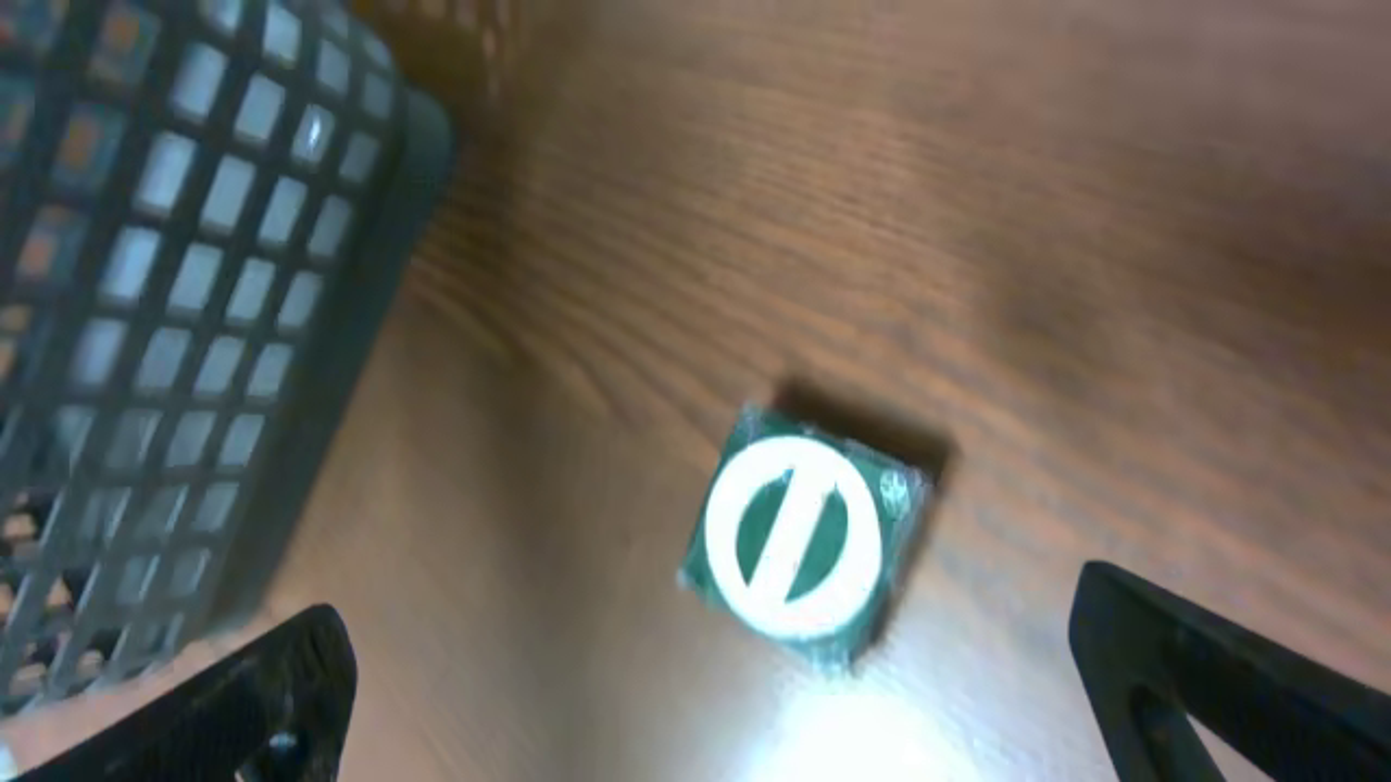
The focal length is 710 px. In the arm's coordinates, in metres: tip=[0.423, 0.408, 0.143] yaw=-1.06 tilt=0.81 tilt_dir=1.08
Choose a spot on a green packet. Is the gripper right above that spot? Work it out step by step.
Green packet: pixel (813, 500)
Spot straight below the gripper: (921, 593)
Gap right in the picture ≈ -0.026 m
Gap up in the picture ≈ 0.028 m
Picture right, in the arm's axes = (cos(yaw), sin(yaw)) = (cos(-1.06), sin(-1.06)) = (0.489, -0.872)
Picture up, in the arm's axes = (-sin(yaw), cos(yaw)) = (0.872, 0.489)
Move = gap right × picture right + gap up × picture up = -0.026 × (0.489, -0.872) + 0.028 × (0.872, 0.489) = (0.012, 0.036) m
Goal = tip + move = (0.423, 0.408) + (0.012, 0.036) = (0.435, 0.444) m
Length of the move = √(0.012² + 0.036²) = 0.038 m
Lined up (within 0.02 m)? 0.038 ≥ 0.02, so no
